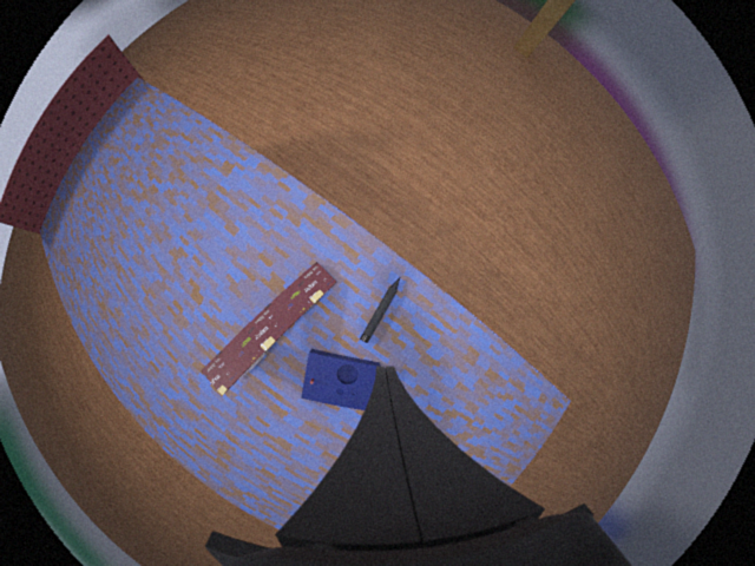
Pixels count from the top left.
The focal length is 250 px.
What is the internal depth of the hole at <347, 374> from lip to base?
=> 15 millimeters
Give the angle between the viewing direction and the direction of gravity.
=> 8 degrees
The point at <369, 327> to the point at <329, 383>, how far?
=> 114 millimeters
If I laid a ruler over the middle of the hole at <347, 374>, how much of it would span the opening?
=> 34 millimeters
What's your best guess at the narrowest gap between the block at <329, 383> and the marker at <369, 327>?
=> 30 millimeters
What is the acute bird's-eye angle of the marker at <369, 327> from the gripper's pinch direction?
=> 61 degrees
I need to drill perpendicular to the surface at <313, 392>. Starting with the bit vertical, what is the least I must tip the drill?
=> 0 degrees
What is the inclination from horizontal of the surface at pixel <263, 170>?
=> 0 degrees
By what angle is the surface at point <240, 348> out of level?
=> 20 degrees
